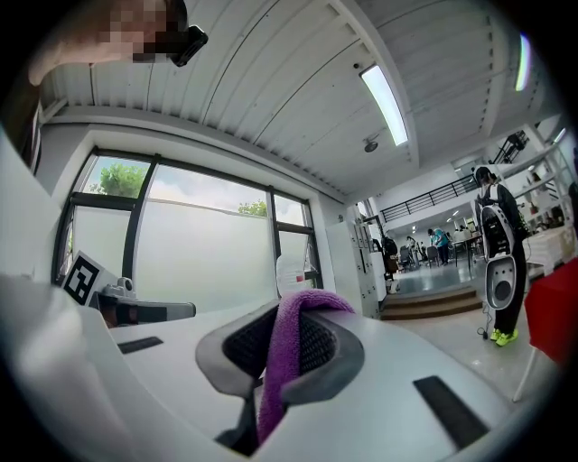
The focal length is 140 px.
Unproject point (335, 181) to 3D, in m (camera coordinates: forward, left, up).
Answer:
(2.773, -1.097, 1.136)

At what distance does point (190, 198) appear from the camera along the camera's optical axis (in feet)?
4.680

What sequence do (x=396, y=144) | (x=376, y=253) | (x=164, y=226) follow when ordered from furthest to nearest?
(x=376, y=253) → (x=396, y=144) → (x=164, y=226)

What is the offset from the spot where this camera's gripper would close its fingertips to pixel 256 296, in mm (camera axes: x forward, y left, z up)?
(1540, 369, -756)

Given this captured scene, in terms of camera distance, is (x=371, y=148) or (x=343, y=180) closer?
(x=371, y=148)

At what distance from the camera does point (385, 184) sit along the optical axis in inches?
101.57

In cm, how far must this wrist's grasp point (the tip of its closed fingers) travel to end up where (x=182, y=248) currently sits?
158.1

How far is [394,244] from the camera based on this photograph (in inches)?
111.85

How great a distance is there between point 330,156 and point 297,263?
6.195 ft

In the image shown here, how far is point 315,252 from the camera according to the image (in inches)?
98.34

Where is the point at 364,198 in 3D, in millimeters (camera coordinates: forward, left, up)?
(3002, -1932, 872)

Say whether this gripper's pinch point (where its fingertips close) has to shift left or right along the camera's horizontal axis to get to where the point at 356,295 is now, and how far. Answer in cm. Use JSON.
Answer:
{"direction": "right", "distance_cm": 108.1}

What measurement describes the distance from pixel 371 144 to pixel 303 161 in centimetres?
110.4

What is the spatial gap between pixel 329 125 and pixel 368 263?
229.8cm

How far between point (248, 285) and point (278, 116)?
2.115 m

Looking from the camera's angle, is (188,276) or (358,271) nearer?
(188,276)

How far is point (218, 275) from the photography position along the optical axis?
142.8 centimetres

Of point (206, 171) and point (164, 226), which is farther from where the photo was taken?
point (206, 171)

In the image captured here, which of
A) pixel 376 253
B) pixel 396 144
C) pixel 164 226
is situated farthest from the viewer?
pixel 376 253

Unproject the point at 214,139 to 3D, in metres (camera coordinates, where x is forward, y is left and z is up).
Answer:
(1.326, 0.841, 1.125)

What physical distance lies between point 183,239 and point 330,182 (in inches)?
111.78

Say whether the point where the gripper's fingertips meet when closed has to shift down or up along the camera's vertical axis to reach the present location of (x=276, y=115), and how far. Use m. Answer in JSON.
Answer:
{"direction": "up", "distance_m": 1.462}

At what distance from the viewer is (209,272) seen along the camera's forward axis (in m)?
1.371

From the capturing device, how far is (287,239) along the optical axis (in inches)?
88.96

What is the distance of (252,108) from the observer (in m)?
1.200

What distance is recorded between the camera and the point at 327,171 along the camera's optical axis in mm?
2444

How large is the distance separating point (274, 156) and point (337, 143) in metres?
0.997
